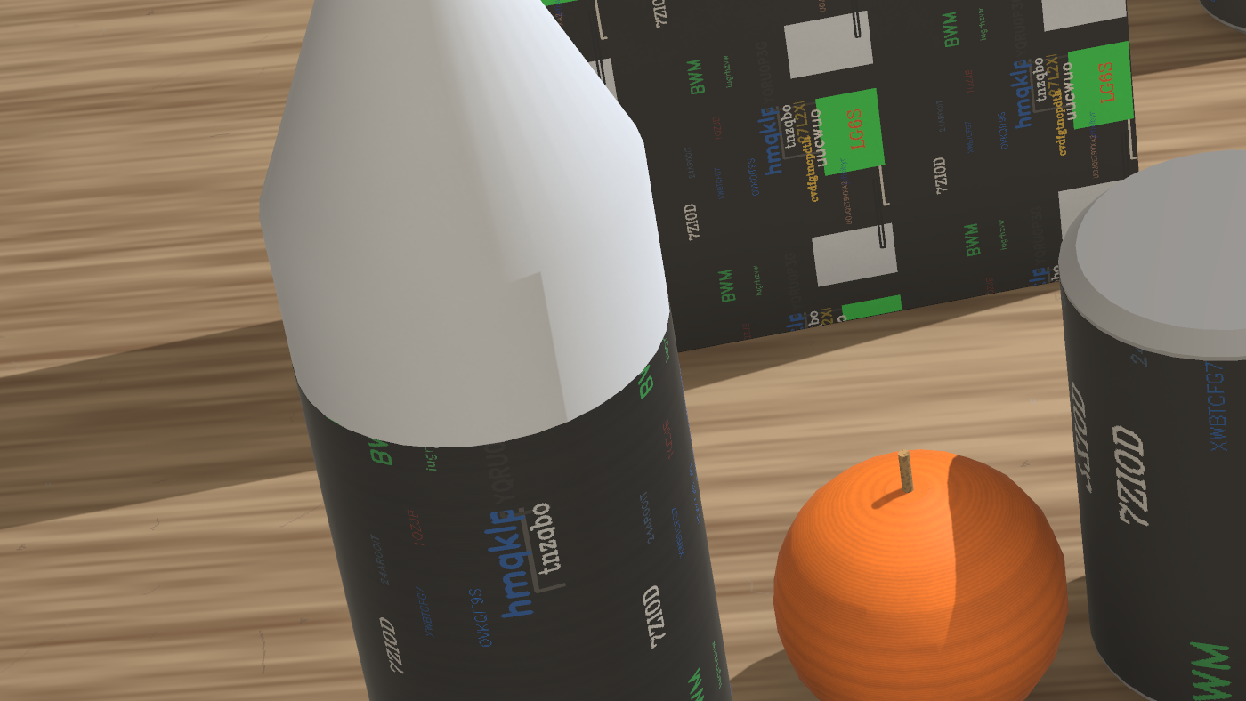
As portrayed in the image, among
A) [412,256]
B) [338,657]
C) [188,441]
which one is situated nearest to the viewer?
[412,256]

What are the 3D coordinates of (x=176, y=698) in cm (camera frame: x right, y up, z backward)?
(-10.6, -8.3, -96.5)

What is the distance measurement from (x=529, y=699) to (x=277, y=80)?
40.0cm

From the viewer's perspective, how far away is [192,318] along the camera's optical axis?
1.09 meters

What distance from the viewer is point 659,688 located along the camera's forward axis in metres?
0.83

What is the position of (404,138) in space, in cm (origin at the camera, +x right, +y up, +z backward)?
(-4.0, 3.9, -75.2)

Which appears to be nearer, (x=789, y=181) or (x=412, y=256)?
(x=412, y=256)

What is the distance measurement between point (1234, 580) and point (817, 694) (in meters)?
0.10

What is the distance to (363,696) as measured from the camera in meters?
0.96

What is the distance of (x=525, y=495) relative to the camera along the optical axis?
2.585ft

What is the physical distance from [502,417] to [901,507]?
5.61 inches

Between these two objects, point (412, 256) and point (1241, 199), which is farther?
point (1241, 199)

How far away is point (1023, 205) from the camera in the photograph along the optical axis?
1034 mm

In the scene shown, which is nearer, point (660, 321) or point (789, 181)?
point (660, 321)

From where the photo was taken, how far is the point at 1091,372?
0.87 meters

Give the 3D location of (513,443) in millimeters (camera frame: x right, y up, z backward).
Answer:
(-21, -18, -780)

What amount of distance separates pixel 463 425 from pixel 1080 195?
0.989 ft

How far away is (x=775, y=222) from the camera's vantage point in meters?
1.03

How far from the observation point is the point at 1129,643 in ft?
2.98

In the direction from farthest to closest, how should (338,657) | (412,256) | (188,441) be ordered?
(188,441) → (338,657) → (412,256)

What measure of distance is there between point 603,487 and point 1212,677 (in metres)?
0.17

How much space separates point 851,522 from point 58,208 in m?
0.34

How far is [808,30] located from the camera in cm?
99.5
